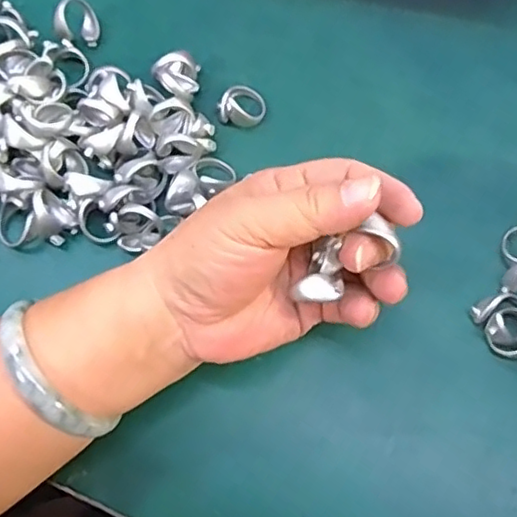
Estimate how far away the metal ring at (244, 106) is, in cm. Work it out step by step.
Opposite edges: (216, 106), (266, 106)
Real size ≈ 2.9 cm
Apparent size = 266 − 216 = 50 px
Focal length ≈ 610 px
Depth = focal length × real size / apparent size = 610 × 2.9 / 50 = 35.4 cm
